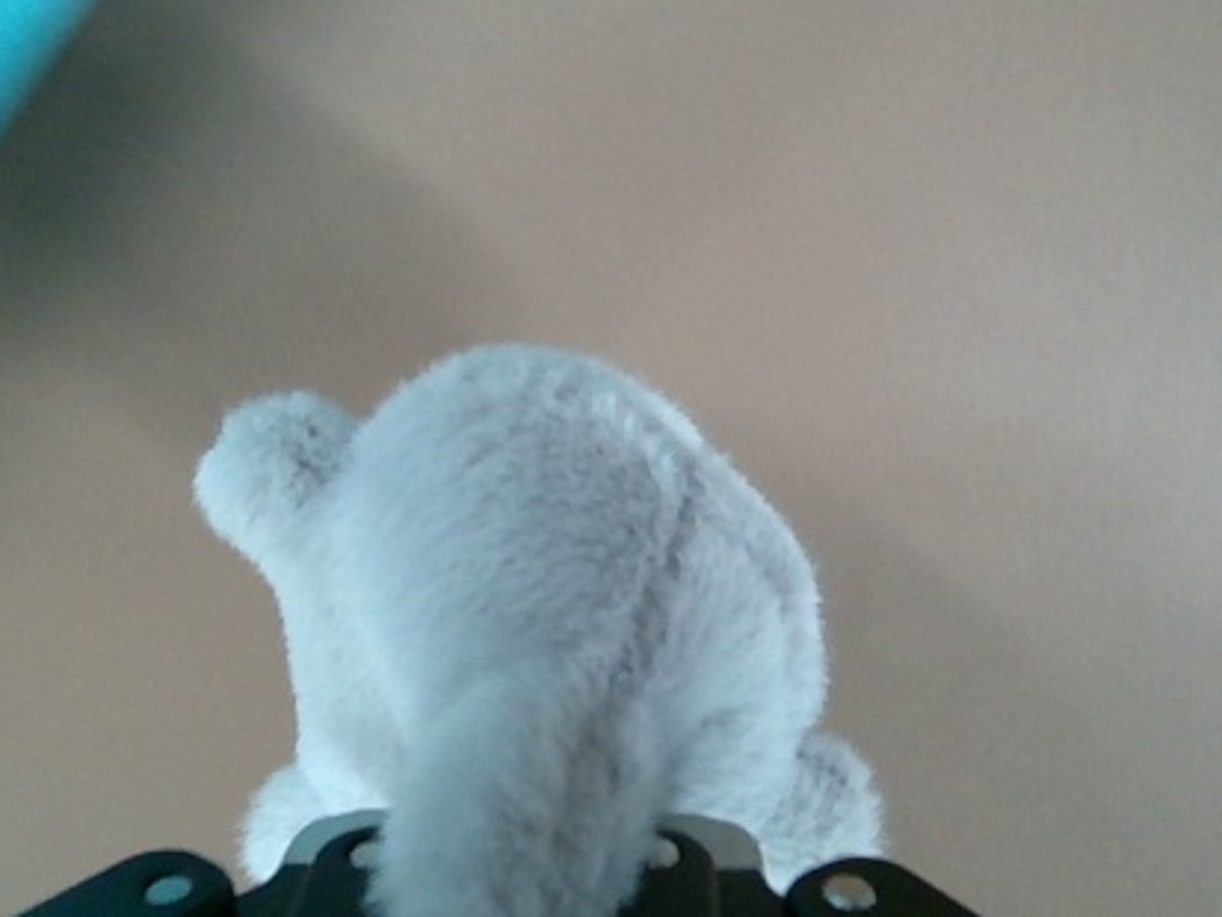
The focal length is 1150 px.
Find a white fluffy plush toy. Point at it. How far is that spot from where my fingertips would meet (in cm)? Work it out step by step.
Where the fingertips would meet: pixel (541, 813), depth ≈ 16.4 cm
White fluffy plush toy: pixel (554, 616), depth ≈ 15.3 cm
Forward = object depth - fingertip depth = 15.3 - 16.4 = -1.1 cm
Right of the fingertips ≈ 0.3 cm
Down from the fingertips ≈ -3.1 cm
Distance = √(forward² + right² + down²) = √((-1.1)² + 0.3² + (-3.1)²) = 3.3 cm
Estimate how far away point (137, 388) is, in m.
0.335
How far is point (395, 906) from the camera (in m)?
0.109
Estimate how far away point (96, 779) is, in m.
0.363
